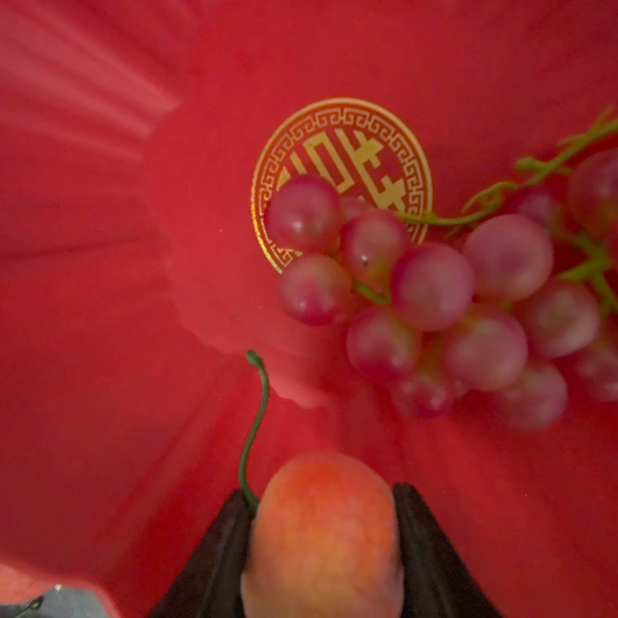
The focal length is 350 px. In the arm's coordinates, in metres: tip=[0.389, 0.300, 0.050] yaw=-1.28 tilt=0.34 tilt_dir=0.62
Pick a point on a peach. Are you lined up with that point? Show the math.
Peach: pixel (323, 563)
Going straight down, the gripper lands at: (316, 504)
Offset right in the picture ≈ 0.004 m
Offset up in the picture ≈ 0.006 m, ignoring height (the point only appears below the landing spot because of the viewpoint)
Picture right, in the arm's axes = (cos(yaw), sin(yaw)) = (cos(-1.28), sin(-1.28)) = (0.287, -0.958)
Picture up, in the arm's axes = (-sin(yaw), cos(yaw)) = (0.958, 0.287)
Move = offset right × picture right + offset up × picture up = 0.004 × (0.287, -0.958) + 0.006 × (0.958, 0.287) = (0.007, -0.002) m
New position = tip + move = (0.389, 0.300) + (0.007, -0.002) = (0.396, 0.298) m
Distance to move = √(0.007² + (-0.002)²) = 0.007 m
Lined up (within 0.02 m)? 0.007 < 0.02, so yes
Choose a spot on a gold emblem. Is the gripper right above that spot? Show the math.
Gold emblem: pixel (343, 140)
Going straight down, the gripper lands at: (316, 504)
Offset right in the picture ≈ 0.006 m
Offset up in the picture ≈ 0.097 m
Picture right, in the arm's axes = (cos(yaw), sin(yaw)) = (cos(-1.28), sin(-1.28)) = (0.287, -0.958)
Picture up, in the arm's axes = (-sin(yaw), cos(yaw)) = (0.958, 0.287)
Move = offset right × picture right + offset up × picture up = 0.006 × (0.287, -0.958) + 0.097 × (0.958, 0.287) = (0.095, 0.022) m
New position = tip + move = (0.389, 0.300) + (0.095, 0.022) = (0.484, 0.322) m
Distance to move = √(0.095² + 0.022²) = 0.098 m
Lined up (within 0.02 m)? 0.098 ≥ 0.02, so no
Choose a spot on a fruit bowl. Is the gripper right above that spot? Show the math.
Fruit bowl: pixel (65, 147)
Going straight down, the gripper lands at: (316, 504)
Offset right in the picture ≈ -0.079 m
Offset up in the picture ≈ 0.094 m
Picture right, in the arm's axes = (cos(yaw), sin(yaw)) = (cos(-1.28), sin(-1.28)) = (0.287, -0.958)
Picture up, in the arm's axes = (-sin(yaw), cos(yaw)) = (0.958, 0.287)
Move = offset right × picture right + offset up × picture up = -0.079 × (0.287, -0.958) + 0.094 × (0.958, 0.287) = (0.067, 0.103) m
New position = tip + move = (0.389, 0.300) + (0.067, 0.103) = (0.456, 0.403) m
Distance to move = √(0.067² + 0.103²) = 0.123 m
Lined up (within 0.02 m)? 0.123 ≥ 0.02, so no
